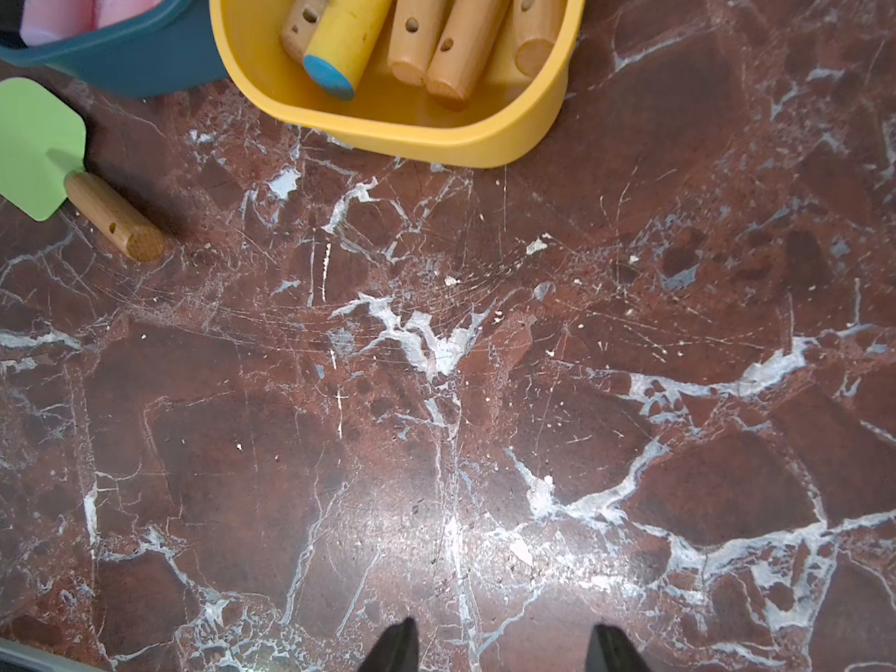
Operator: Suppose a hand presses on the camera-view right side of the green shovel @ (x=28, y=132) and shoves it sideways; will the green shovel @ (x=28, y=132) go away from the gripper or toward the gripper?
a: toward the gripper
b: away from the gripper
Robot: b
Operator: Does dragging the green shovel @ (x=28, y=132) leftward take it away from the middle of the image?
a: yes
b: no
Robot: a
